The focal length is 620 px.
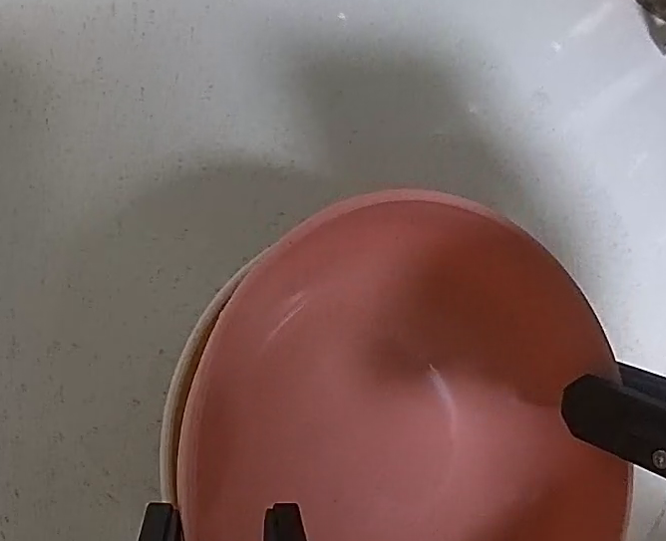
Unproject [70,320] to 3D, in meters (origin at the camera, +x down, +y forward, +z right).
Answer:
(0.014, 0.179, -0.082)

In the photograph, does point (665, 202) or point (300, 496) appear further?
point (665, 202)

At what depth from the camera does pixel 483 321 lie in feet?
0.562

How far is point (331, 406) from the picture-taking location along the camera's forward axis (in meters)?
0.166

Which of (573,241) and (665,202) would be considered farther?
(665,202)

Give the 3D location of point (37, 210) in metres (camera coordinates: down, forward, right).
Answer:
(-0.022, 0.185, -0.096)

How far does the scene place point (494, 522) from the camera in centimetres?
16.7

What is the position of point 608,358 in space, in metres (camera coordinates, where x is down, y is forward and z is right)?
(0.021, 0.157, 0.077)

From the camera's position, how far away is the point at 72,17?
21.3 centimetres

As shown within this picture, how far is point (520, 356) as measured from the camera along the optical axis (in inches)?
6.71

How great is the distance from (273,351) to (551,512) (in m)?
0.094

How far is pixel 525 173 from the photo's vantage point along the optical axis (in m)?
0.289

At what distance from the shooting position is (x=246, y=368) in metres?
0.153

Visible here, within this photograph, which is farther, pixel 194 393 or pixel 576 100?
pixel 576 100

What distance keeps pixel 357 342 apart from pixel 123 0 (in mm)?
169

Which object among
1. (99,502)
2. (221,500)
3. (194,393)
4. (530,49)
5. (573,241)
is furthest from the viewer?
(530,49)

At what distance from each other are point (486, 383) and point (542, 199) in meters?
0.145

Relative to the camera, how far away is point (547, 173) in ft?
0.975

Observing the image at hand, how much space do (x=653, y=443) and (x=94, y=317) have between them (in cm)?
16.5

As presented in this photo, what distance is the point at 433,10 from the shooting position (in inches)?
11.86

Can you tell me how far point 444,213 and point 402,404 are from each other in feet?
0.188

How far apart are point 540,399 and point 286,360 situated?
7.5 cm

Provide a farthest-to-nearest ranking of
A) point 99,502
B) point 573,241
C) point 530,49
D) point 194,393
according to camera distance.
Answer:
1. point 530,49
2. point 573,241
3. point 99,502
4. point 194,393
